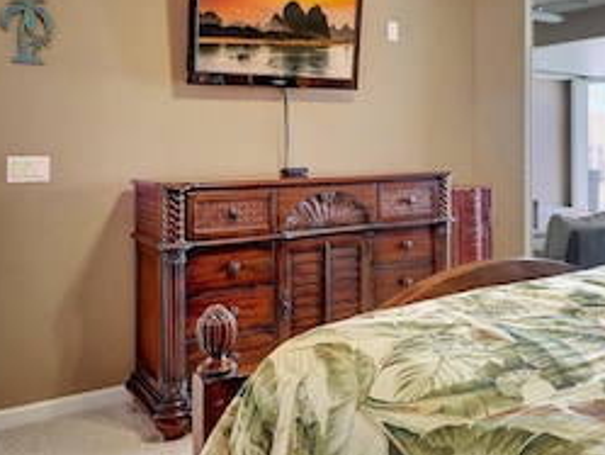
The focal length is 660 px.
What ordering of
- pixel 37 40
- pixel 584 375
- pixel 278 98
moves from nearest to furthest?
pixel 584 375
pixel 37 40
pixel 278 98

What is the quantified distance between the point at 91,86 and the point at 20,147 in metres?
0.43

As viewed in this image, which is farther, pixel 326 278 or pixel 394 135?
pixel 394 135

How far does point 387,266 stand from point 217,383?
191 centimetres

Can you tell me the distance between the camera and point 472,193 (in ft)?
13.2

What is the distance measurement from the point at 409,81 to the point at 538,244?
4.96 ft

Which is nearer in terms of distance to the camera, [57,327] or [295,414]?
[295,414]

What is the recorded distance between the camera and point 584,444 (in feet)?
3.09

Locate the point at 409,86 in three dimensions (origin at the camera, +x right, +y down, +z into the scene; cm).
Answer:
(73, -95, 429)

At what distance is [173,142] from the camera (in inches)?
143

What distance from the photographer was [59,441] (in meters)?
3.22

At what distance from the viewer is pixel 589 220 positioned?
418 centimetres

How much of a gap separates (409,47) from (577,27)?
1.31 metres

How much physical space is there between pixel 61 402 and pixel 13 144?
1.25 m

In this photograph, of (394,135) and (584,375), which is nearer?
(584,375)

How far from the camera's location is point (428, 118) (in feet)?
14.4

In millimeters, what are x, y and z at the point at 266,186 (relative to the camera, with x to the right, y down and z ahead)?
(-154, -213, 3269)

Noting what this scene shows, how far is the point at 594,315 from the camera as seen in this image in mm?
1549

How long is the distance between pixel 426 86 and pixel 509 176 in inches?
34.1

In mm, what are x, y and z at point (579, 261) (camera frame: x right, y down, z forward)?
(1808, 217, 4141)

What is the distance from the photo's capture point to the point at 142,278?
3544 millimetres

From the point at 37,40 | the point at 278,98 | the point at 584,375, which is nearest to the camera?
the point at 584,375

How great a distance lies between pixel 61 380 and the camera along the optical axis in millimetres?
3495
